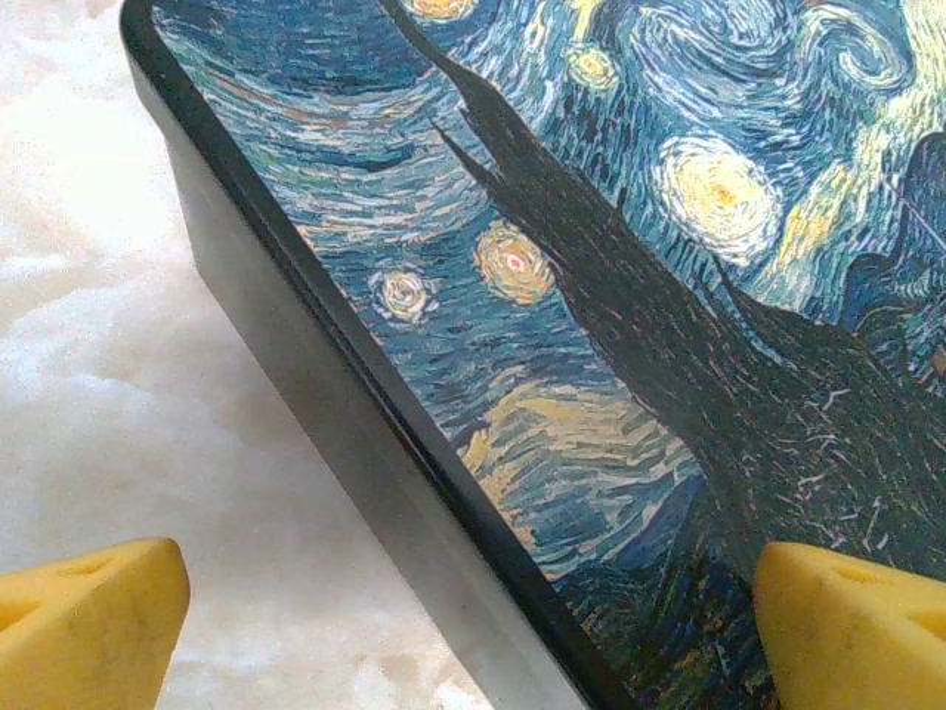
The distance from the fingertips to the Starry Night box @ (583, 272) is 5.6 cm.
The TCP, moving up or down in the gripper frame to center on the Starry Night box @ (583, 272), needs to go 3.9 cm up.
